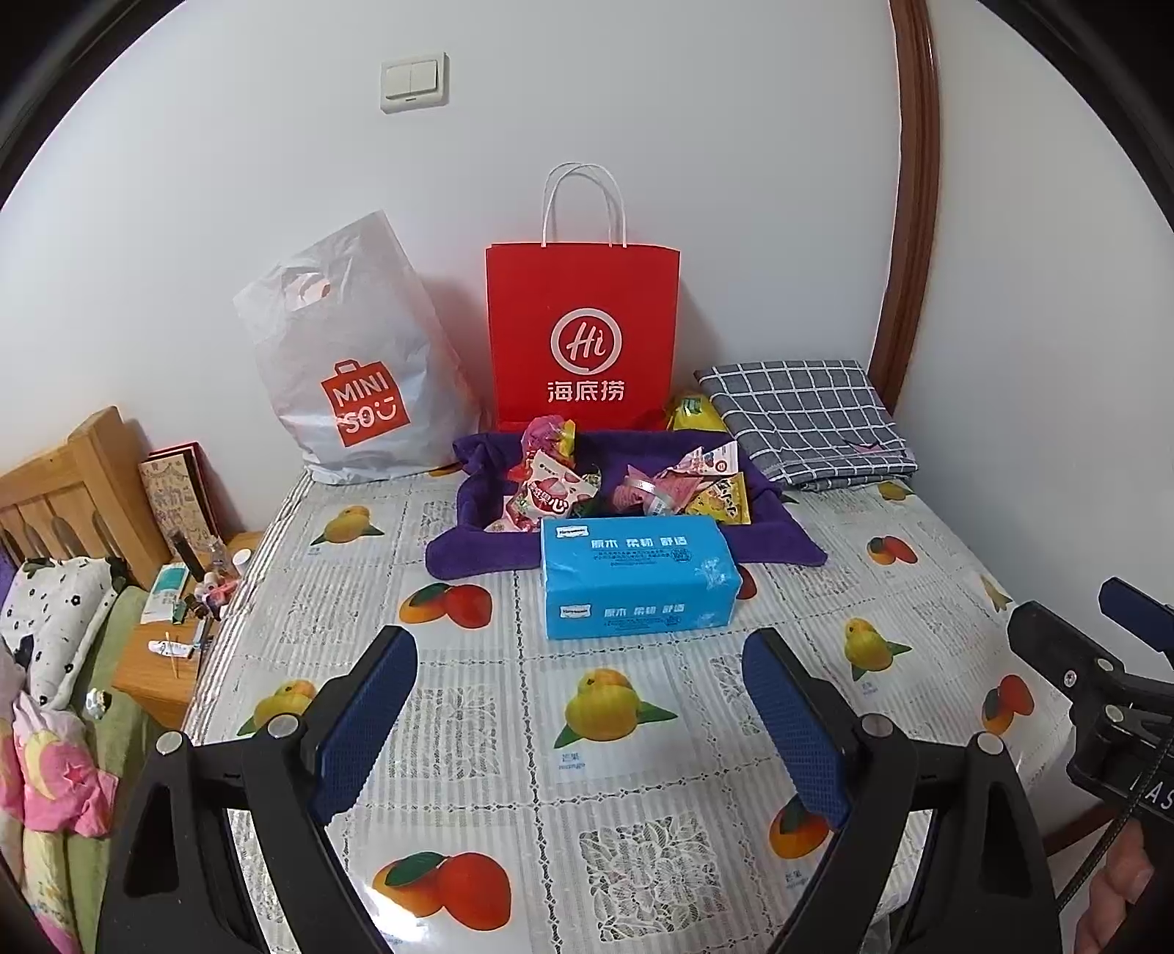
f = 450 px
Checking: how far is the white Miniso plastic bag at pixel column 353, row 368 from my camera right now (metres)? 0.442 m
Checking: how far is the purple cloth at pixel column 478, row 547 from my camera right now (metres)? 0.399 m
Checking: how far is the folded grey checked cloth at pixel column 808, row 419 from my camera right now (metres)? 0.610 m
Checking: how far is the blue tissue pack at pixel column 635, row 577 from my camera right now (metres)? 0.330 m
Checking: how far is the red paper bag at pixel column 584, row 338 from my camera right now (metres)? 0.506 m
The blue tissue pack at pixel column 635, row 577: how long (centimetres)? 15.1 cm
